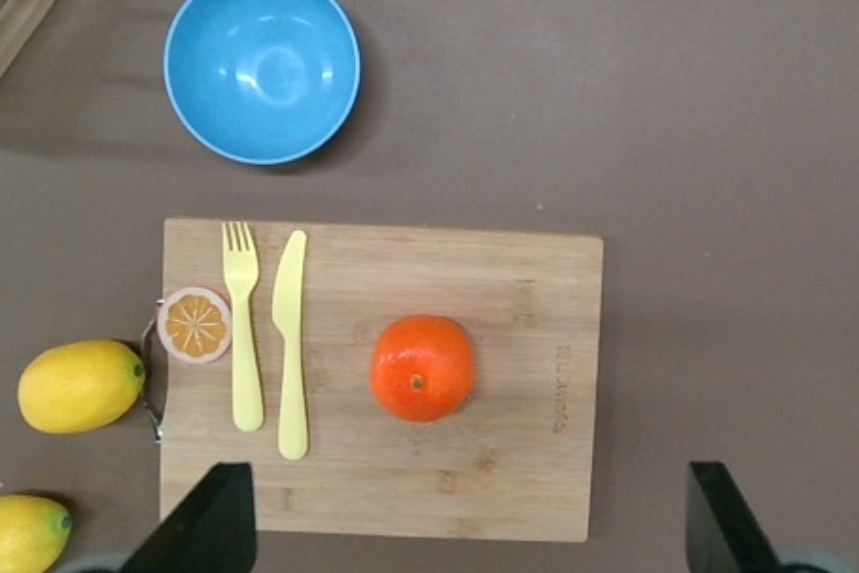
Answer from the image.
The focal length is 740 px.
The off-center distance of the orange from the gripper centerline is 0.055 m left.
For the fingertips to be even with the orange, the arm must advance 0.328 m.
